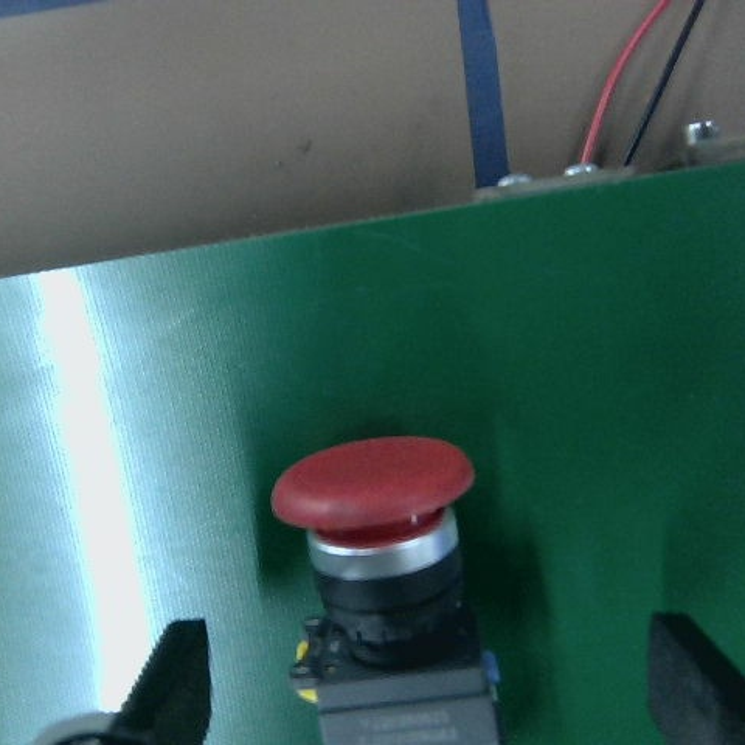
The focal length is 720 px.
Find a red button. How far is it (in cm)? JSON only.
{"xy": [356, 488], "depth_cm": 13.8}
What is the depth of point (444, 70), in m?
0.217
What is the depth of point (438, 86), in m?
0.217
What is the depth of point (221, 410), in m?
0.161
